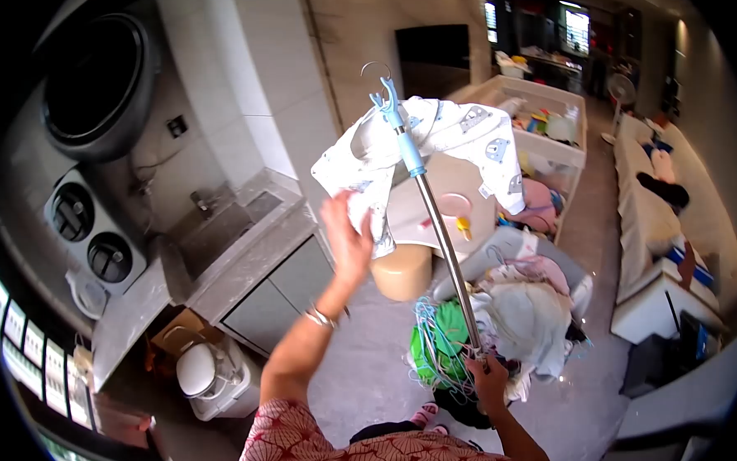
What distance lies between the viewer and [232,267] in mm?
932

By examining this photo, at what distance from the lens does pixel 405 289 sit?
1426mm

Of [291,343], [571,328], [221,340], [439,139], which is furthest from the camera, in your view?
[221,340]

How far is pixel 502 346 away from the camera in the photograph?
57.9cm

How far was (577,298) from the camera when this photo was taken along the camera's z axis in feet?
1.943

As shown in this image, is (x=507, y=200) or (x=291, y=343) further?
(x=507, y=200)

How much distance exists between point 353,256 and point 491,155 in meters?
0.308

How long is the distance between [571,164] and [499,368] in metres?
1.855

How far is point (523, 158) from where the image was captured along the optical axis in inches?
64.90

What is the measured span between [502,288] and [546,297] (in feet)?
0.469

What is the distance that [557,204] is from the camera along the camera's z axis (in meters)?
1.314

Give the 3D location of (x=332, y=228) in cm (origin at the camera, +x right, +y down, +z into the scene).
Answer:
(-5.2, -0.4, 36.5)

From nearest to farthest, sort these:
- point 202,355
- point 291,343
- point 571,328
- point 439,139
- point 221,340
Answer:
point 291,343 < point 439,139 < point 571,328 < point 202,355 < point 221,340

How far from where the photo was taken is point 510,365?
0.701 metres

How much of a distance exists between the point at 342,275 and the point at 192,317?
38.04 inches

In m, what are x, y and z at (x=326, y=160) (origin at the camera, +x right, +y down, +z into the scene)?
(-0.080, -0.132, 0.467)

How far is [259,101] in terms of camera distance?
32.18 inches

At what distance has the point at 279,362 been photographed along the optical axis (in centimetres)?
30.7

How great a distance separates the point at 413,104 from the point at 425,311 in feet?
2.165

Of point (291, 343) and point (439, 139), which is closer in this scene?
point (291, 343)

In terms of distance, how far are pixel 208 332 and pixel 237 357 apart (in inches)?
7.84

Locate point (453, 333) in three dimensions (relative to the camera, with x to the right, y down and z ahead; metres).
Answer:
(0.275, 0.335, 0.748)
